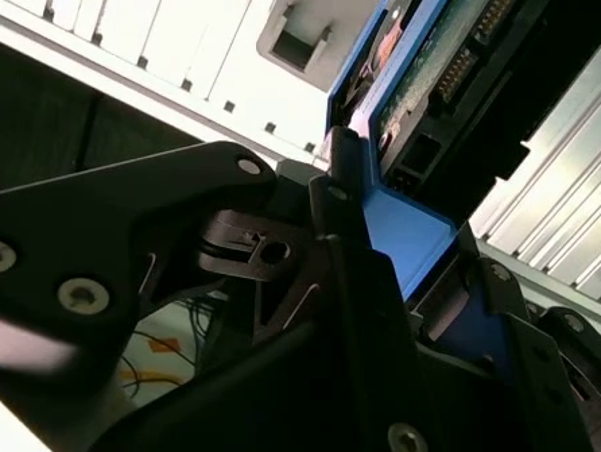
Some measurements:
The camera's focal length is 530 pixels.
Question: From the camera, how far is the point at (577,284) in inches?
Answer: Close to 21.4 in.

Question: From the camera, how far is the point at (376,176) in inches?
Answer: Close to 5.5 in.

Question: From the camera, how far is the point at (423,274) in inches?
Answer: Close to 5.6 in.

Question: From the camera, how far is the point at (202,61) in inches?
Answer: Close to 18.2 in.

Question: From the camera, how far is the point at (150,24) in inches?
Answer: Close to 17.7 in.

